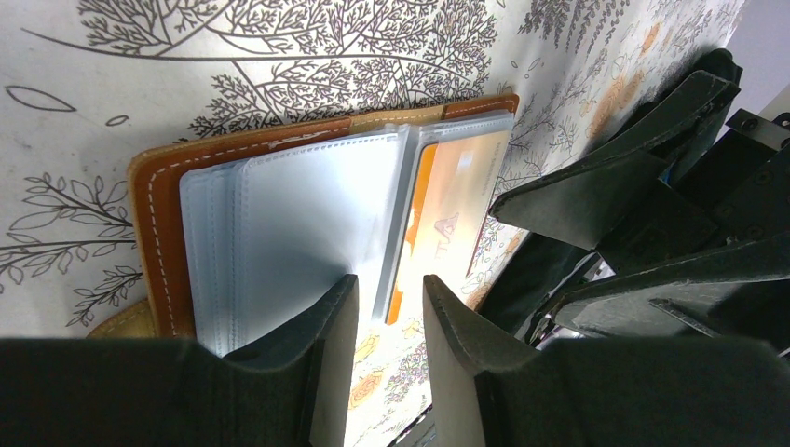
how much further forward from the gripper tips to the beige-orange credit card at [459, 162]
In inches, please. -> 1.4
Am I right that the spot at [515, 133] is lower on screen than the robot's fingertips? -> no
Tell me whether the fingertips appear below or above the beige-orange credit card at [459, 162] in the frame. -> below
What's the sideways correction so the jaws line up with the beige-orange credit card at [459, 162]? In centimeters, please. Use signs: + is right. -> +2.6
